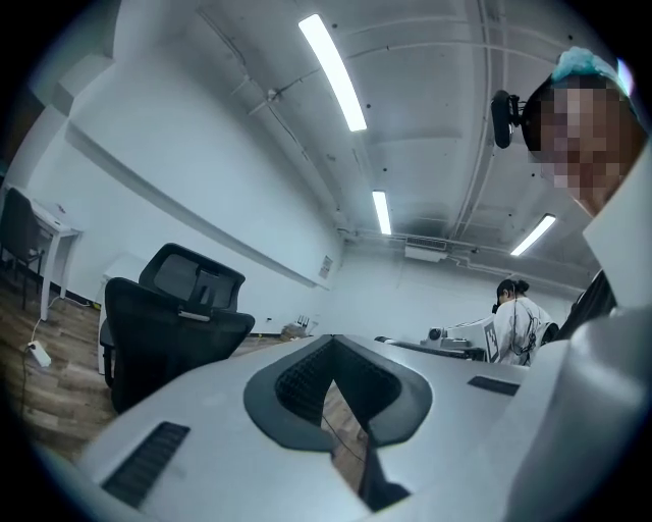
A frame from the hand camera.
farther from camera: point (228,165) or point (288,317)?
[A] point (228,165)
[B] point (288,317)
B
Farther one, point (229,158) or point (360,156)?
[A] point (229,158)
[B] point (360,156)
B
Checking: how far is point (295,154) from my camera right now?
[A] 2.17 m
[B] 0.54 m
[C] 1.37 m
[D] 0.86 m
A
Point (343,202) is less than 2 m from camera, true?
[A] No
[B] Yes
A
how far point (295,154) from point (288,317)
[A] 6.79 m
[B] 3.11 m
B
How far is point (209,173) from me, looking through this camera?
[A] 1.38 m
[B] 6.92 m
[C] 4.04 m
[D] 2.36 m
A
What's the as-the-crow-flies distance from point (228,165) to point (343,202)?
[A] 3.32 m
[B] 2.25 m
B
